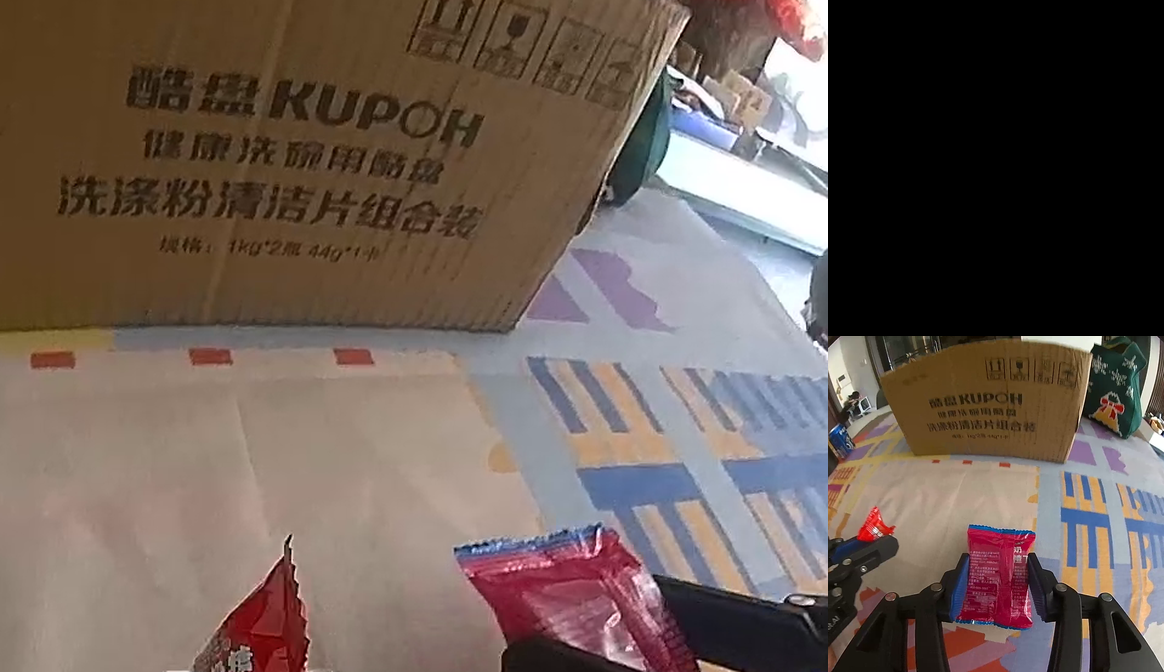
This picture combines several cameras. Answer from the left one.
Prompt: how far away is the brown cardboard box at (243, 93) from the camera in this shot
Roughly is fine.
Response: 19 cm

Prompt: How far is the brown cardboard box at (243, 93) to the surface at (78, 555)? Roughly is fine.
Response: 13 cm

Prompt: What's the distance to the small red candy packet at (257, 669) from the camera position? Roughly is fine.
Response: 9 cm

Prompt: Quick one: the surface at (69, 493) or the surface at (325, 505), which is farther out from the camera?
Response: the surface at (325, 505)

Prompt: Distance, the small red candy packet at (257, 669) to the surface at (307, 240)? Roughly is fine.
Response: 16 cm

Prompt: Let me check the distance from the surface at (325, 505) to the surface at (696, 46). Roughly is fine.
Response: 286 cm

